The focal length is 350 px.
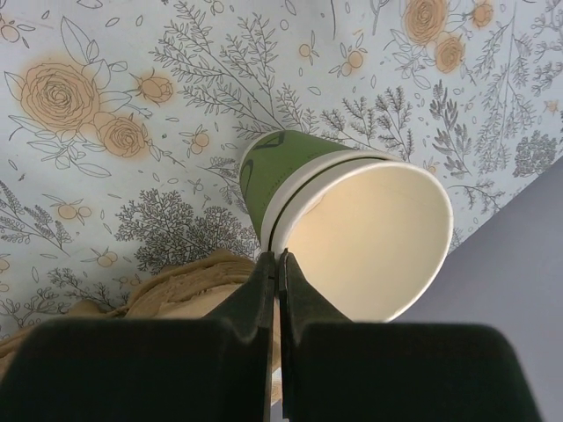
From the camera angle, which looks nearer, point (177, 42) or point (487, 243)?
point (177, 42)

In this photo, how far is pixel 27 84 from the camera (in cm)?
20.1

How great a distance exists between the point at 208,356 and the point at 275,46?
0.243 metres

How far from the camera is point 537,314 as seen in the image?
0.351 metres

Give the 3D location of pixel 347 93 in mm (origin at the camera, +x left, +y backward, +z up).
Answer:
(-52, -271, 95)

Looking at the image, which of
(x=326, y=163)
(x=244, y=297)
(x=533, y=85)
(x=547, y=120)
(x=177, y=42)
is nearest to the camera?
(x=244, y=297)

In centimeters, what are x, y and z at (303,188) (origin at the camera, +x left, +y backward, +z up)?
(-0.9, -13.7, 1.0)

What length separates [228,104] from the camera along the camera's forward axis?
0.245 m

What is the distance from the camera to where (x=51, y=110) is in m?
0.211

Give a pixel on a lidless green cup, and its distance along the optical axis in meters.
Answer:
[352, 220], 0.201 meters

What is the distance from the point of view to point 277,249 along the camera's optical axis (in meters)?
0.135

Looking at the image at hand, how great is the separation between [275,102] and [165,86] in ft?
0.254

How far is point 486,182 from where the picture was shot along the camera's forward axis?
0.369m

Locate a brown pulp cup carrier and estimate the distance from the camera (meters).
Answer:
(185, 281), 0.225 meters

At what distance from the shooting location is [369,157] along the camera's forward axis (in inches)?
5.73

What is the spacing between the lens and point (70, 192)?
0.235 meters

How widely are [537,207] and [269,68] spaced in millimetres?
372

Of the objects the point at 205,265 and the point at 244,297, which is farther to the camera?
the point at 205,265

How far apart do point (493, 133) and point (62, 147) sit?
1.229ft
